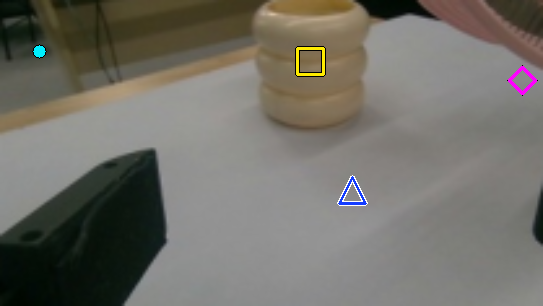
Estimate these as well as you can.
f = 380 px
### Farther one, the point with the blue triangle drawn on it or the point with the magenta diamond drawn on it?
The point with the magenta diamond drawn on it

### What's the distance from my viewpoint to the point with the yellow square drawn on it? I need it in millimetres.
312 mm

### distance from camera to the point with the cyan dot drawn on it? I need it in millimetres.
2947 mm

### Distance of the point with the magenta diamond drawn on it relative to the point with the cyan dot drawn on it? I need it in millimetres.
3294 mm

